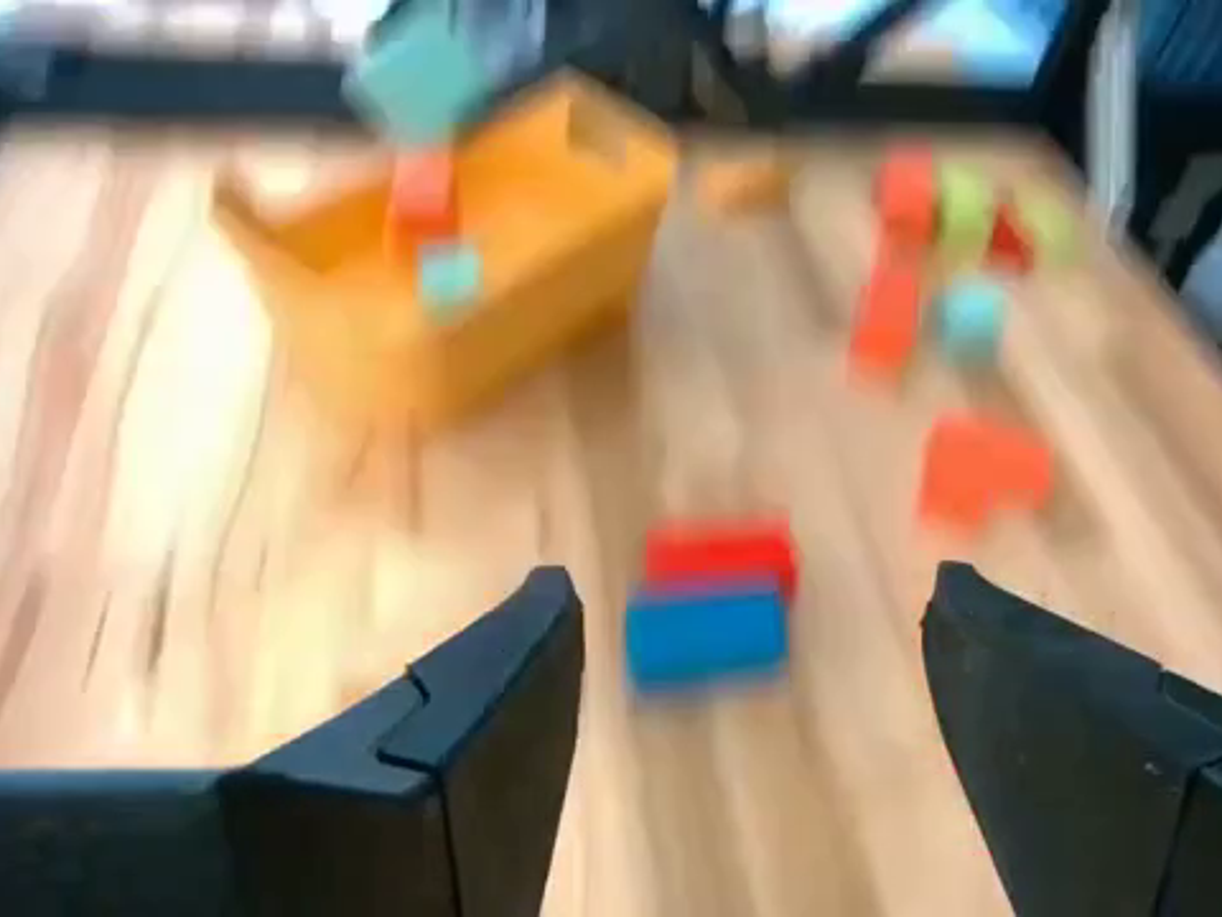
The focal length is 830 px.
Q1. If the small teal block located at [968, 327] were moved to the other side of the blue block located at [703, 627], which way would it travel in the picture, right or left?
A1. Left

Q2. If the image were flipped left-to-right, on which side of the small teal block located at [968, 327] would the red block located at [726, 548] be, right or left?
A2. Right

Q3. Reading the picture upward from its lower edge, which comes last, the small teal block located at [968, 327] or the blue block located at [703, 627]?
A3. The small teal block

